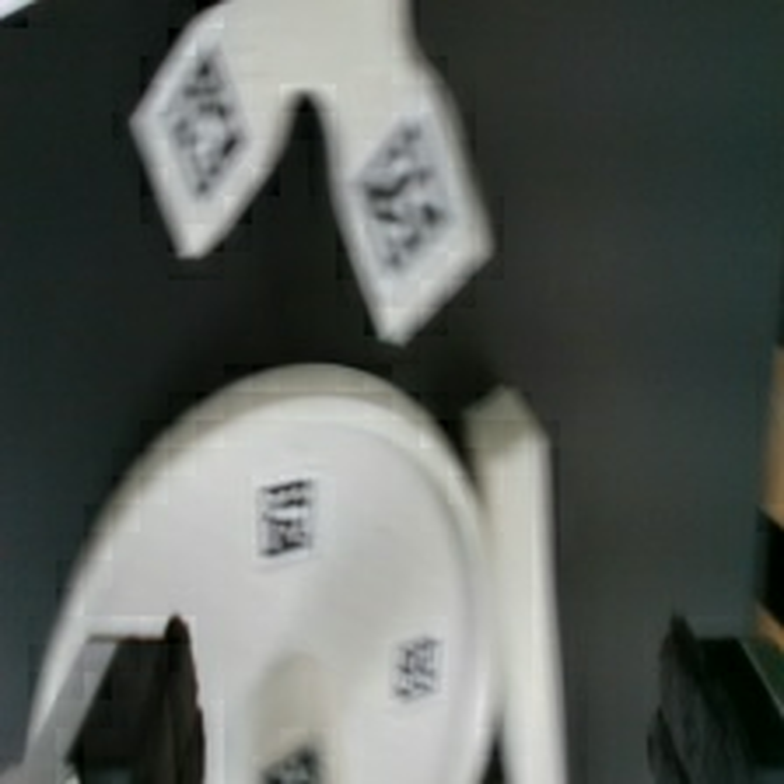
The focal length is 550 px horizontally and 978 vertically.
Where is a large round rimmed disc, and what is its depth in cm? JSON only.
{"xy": [313, 533], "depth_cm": 24.6}
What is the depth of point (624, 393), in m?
0.29
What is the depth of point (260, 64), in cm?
16.6
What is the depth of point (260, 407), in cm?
21.0
